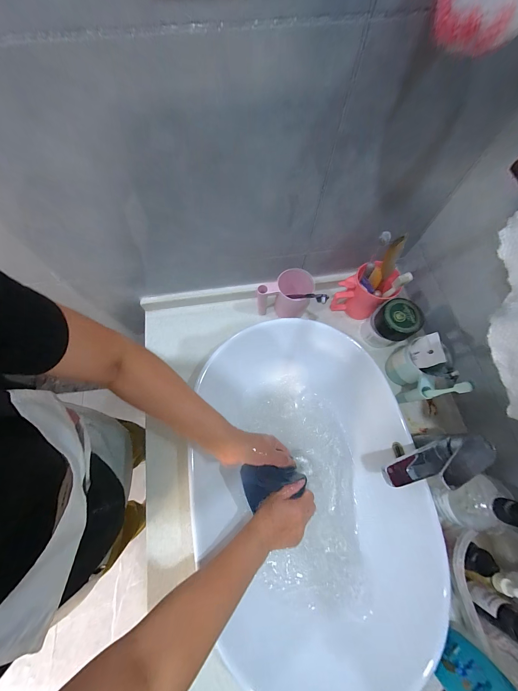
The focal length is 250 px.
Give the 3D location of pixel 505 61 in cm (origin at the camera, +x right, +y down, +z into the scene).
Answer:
(25.7, -29.6, 26.6)

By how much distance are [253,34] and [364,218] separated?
0.30 m

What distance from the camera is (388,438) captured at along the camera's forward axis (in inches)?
19.88

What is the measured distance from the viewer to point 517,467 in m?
0.40

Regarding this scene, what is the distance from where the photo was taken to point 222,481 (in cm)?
48.5

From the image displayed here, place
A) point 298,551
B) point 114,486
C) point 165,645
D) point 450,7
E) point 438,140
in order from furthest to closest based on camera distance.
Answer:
point 298,551, point 114,486, point 438,140, point 165,645, point 450,7

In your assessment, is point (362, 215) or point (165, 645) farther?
point (362, 215)

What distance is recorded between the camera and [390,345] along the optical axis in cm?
56.5

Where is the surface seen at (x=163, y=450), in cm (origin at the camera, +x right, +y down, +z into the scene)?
(-18.8, 20.6, 50.0)

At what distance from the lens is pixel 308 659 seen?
37.7cm

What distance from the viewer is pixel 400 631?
381mm

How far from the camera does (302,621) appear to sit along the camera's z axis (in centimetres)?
41.3

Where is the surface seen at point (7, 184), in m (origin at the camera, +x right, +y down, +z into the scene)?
(-0.312, -0.200, 0.316)

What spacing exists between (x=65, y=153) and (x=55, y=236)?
0.489 feet

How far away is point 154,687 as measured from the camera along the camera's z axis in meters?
0.22

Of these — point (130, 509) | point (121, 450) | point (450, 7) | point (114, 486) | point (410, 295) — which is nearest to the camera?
point (450, 7)

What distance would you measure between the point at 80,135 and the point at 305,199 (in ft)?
0.95

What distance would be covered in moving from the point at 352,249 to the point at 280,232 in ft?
0.56

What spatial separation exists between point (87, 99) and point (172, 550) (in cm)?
61.9

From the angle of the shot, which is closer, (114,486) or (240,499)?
(114,486)

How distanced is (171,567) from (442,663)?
1.341ft

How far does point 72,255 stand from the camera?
17.00 inches

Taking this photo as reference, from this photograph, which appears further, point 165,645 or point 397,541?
point 397,541
